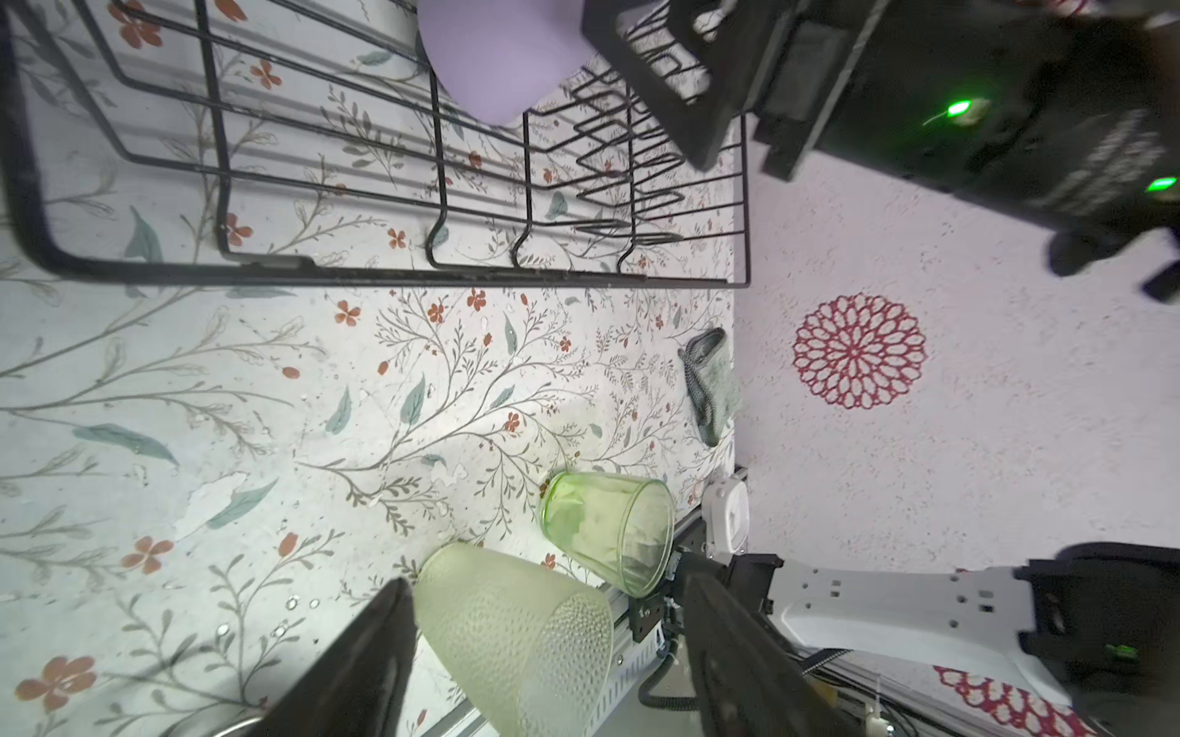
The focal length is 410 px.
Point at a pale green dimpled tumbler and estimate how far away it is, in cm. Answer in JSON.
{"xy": [518, 627], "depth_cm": 20.4}
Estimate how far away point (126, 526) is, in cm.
17.4
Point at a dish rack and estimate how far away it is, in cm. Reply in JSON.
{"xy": [637, 188], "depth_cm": 46.1}
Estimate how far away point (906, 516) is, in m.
0.63
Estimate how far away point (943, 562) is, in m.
0.60
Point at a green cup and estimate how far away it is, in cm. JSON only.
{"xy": [608, 515], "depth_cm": 30.5}
